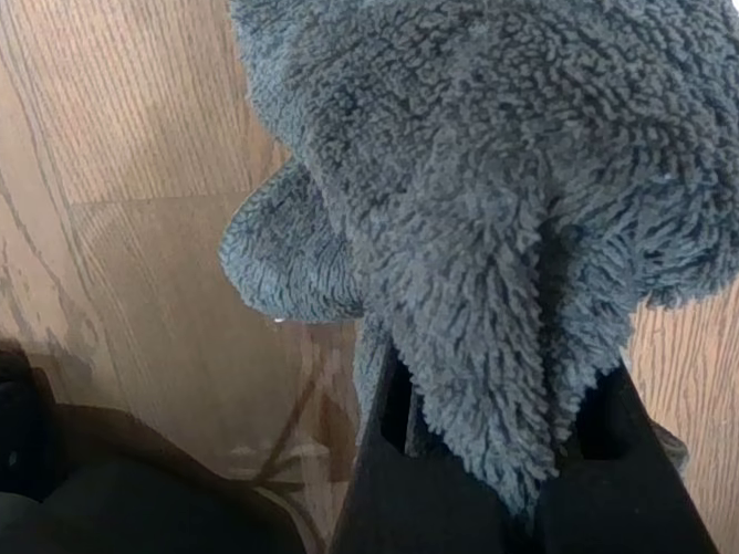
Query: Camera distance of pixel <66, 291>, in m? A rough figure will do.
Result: 0.53 meters
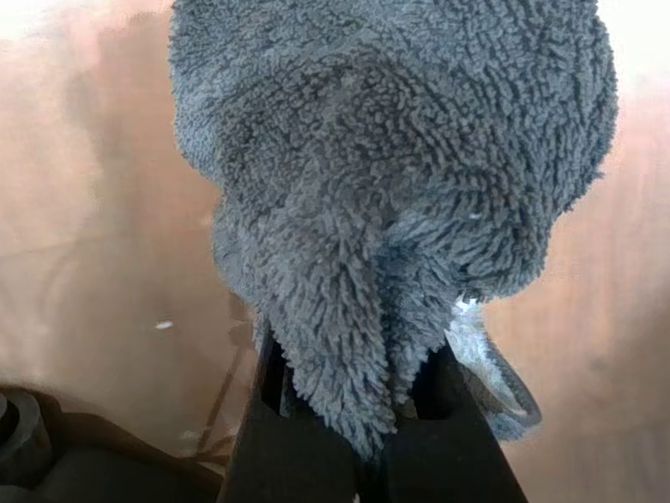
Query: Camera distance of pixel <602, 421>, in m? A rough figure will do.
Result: 0.60 meters
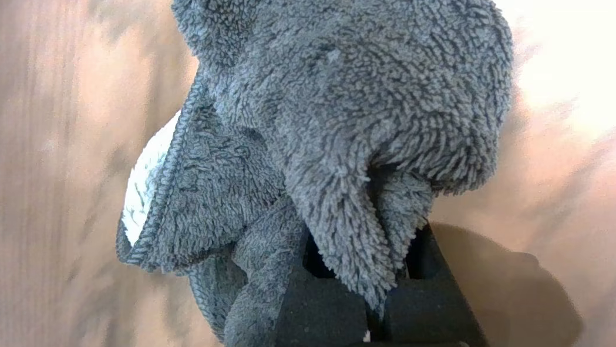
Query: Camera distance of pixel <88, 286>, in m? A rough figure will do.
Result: 0.23 meters
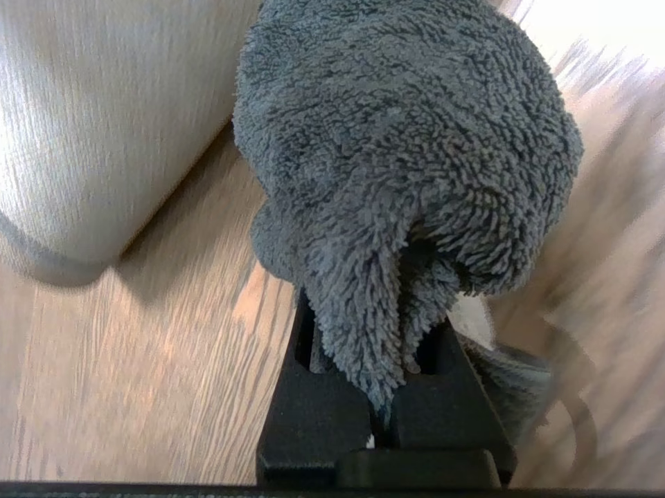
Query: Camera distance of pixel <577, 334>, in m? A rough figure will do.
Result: 0.22 meters
